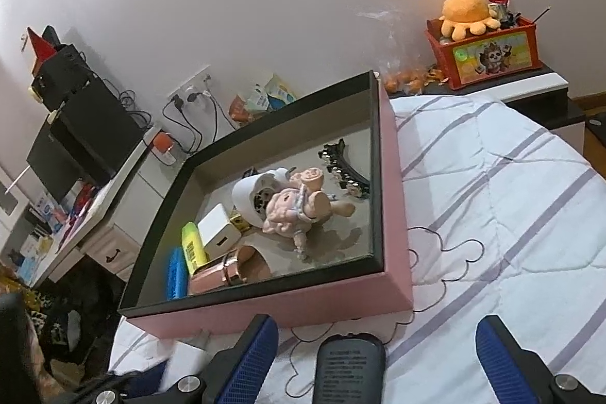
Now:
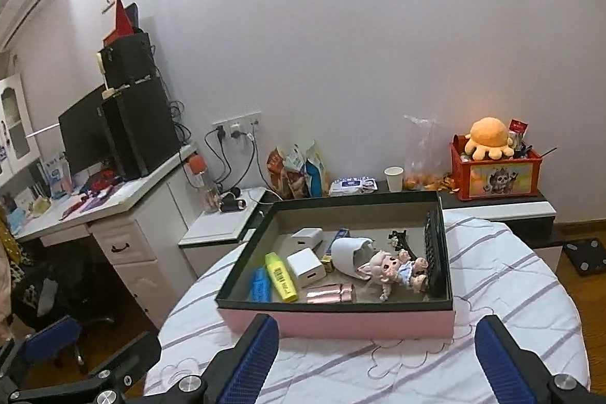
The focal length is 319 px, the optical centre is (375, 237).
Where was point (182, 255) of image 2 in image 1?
hidden
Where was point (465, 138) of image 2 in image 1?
[439, 21]
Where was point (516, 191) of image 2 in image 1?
[515, 67]
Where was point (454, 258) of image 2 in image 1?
[414, 162]
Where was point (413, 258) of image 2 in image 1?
[349, 178]
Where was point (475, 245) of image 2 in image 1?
[445, 134]
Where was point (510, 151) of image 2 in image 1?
[495, 23]
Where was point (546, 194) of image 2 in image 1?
[551, 64]
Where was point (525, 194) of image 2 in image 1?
[527, 68]
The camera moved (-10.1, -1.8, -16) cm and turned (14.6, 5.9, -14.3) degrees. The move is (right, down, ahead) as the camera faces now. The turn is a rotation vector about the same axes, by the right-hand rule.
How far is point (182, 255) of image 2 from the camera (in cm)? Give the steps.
Same point in image 1: hidden, so can't triangulate
Depth ≈ 115.4 cm
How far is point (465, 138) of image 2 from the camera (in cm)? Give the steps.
Same point in image 1: (439, 21)
Lens distortion: too large to triangulate
Depth ≈ 118.0 cm
